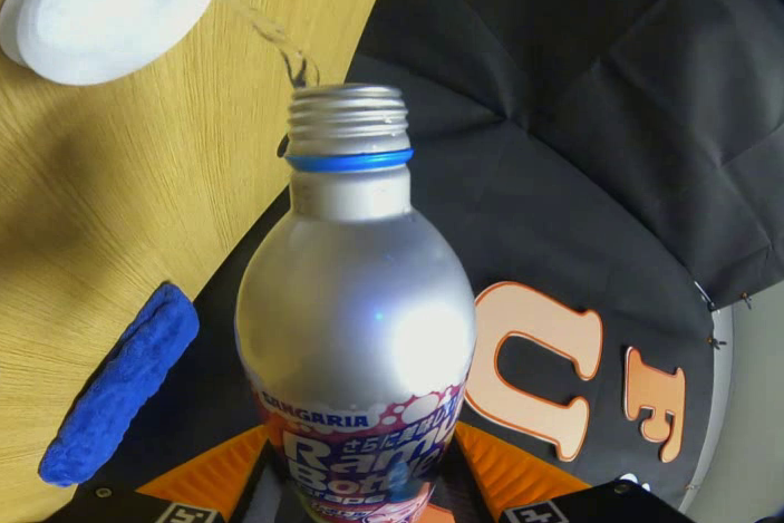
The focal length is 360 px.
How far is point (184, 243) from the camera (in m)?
0.370
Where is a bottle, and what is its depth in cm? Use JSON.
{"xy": [352, 294], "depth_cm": 7.2}
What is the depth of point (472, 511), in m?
0.077
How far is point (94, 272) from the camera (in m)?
0.242
